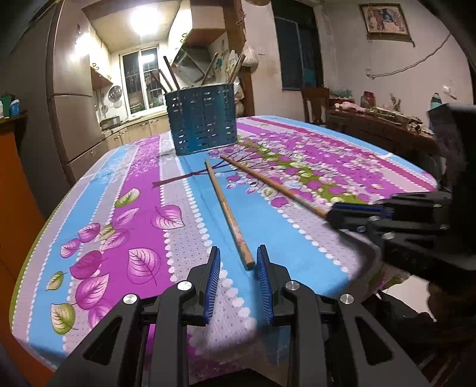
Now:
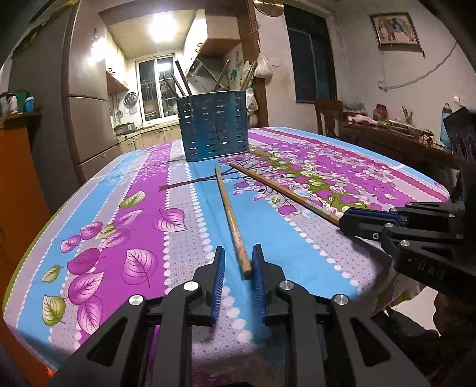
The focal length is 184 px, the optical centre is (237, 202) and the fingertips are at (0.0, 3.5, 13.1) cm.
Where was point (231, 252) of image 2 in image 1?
[232, 246]
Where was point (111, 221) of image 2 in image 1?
[108, 221]
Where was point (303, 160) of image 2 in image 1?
[292, 151]
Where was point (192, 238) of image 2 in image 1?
[191, 233]
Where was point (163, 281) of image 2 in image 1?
[169, 277]
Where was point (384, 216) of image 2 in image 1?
[369, 209]
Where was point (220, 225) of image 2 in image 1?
[216, 219]
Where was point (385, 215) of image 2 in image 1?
[370, 208]
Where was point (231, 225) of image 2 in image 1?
[228, 219]
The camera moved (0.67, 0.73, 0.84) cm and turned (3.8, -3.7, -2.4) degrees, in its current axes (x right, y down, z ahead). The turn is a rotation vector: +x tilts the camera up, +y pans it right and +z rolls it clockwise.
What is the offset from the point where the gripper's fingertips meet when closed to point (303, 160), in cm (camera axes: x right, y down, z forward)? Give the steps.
In image 1: (292, 151)
Lens distortion: small
Corrected for the turn = (292, 151) rotated by (-3.8, 3.7, 2.4) degrees = (306, 166)
Parallax in y = 166 − 160 = 6 px, too small to triangulate
Depth by eye ≈ 32.2 cm
Right of the camera ≈ 12.5 cm
Down from the camera ≈ -7.9 cm
Offset = (right, down, depth) − fingertips = (12.5, -7.9, 32.2) − (0.0, 3.5, 13.1) = (12.5, -11.4, 19.1) cm
Between the fingers? no
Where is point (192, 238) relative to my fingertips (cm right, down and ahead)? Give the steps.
In image 1: (191, 233)
Lens distortion: small
Corrected for the turn = (191, 233) rotated by (-3.8, 3.7, 2.4) degrees = (201, 243)
Parallax in x = 201 − 192 = 9 px, too small to triangulate
Depth by eye ≈ 15.8 cm
Right of the camera = (x − centre x) × depth ÷ focal length = (192 − 237) × 15.8 ÷ 184 = -3.9 cm
Down from the camera = (y − centre y) × depth ÷ focal length = (238 − 202) × 15.8 ÷ 184 = 3.1 cm
Offset = (right, down, depth) − fingertips = (-3.9, 3.1, 15.8) − (0.0, 3.5, 13.1) = (-3.9, -0.4, 2.7) cm
Between the fingers? no
